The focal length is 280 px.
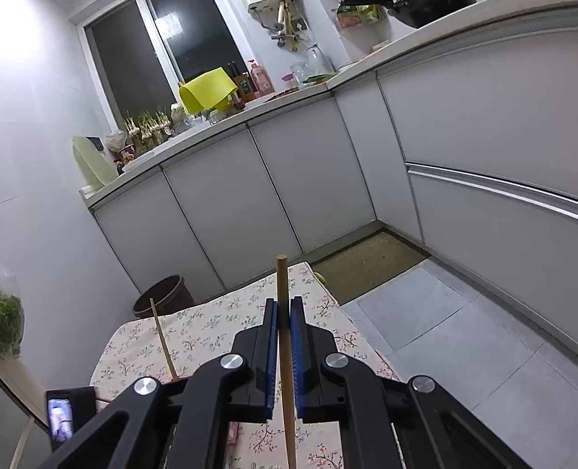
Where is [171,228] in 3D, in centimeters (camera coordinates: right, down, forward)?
(-50.6, -2.7, 112.6)

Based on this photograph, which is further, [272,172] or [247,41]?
[247,41]

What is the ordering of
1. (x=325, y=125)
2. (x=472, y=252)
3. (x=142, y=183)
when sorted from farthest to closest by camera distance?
(x=325, y=125) > (x=142, y=183) > (x=472, y=252)

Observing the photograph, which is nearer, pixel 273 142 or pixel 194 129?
pixel 273 142

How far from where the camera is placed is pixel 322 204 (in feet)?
4.057

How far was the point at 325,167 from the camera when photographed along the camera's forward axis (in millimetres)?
1186

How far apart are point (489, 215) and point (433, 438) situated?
70.2cm

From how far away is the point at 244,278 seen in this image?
1.263m

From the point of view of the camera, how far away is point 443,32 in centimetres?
38.3

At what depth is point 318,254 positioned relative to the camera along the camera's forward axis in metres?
1.306

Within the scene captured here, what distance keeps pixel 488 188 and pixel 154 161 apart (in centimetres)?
115.4

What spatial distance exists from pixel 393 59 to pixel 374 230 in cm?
87.3

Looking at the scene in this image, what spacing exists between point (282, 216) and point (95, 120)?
1.349 metres

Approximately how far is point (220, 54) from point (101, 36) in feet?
3.177

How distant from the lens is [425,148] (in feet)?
2.320

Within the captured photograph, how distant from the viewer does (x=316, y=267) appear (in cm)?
131.2

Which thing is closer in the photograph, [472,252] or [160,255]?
[472,252]

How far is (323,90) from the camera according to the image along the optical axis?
3.510 feet

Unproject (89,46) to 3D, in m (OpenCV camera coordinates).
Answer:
(-1.423, -1.364, 1.245)

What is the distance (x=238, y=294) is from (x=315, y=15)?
5.216 ft

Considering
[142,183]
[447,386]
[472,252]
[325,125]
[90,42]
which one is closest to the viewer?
[447,386]

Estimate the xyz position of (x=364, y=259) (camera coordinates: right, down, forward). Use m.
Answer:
(0.336, 0.112, 1.205)

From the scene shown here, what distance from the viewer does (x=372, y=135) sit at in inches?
38.01
